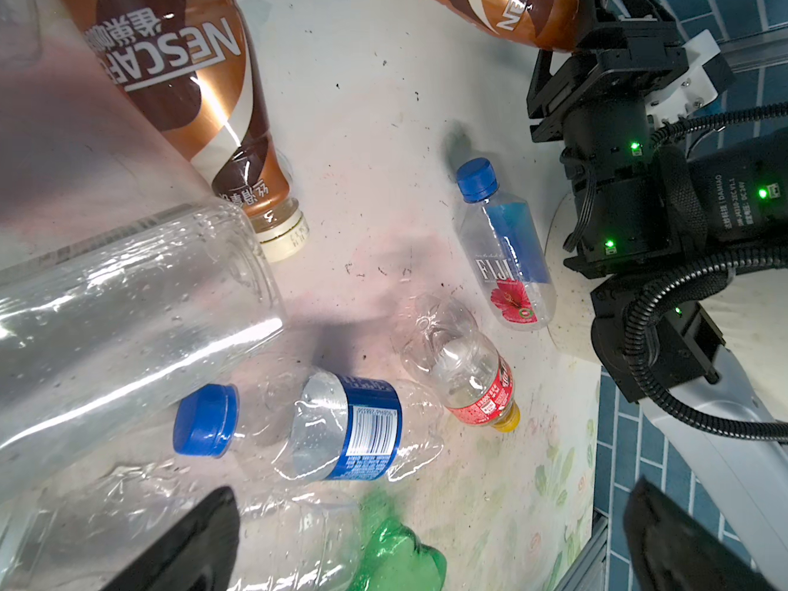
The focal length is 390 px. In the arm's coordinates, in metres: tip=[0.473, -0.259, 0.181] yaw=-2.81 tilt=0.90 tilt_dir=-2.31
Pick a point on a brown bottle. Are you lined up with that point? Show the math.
Brown bottle: at (167, 70)
Going straight down, the gripper lands at: (185, 360)
Error right in the picture ≈ -0.017 m
Error up in the picture ≈ 0.118 m
Picture right, in the arm's axes = (cos(yaw), sin(yaw)) = (cos(-2.81), sin(-2.81)) = (-0.946, -0.326)
Picture up, in the arm's axes = (-sin(yaw), cos(yaw)) = (0.326, -0.946)
Move = error right · picture right + error up · picture up = -0.017 · (-0.946, -0.326) + 0.118 · (0.326, -0.946) = (0.055, -0.106) m
New position = tip + move = (0.473, -0.259) + (0.055, -0.106) = (0.528, -0.365) m
Length of the move = √(0.055² + (-0.106)²) = 0.119 m
Lined up (within 0.02 m)? 0.119 ≥ 0.02, so no
